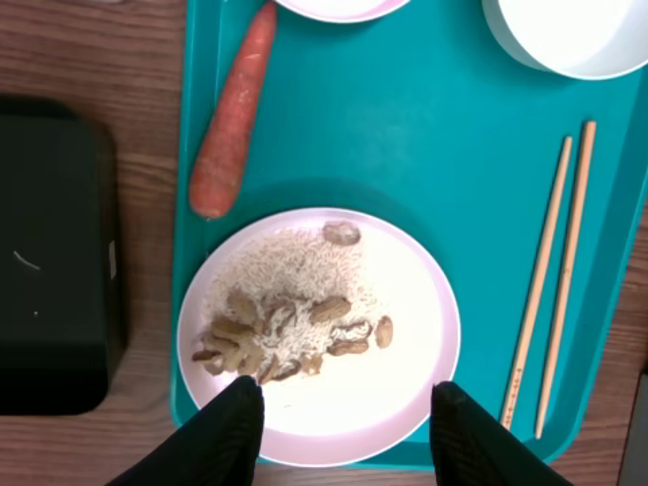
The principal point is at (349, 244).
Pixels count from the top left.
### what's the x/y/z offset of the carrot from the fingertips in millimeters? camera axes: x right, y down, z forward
(-73, -76, 155)

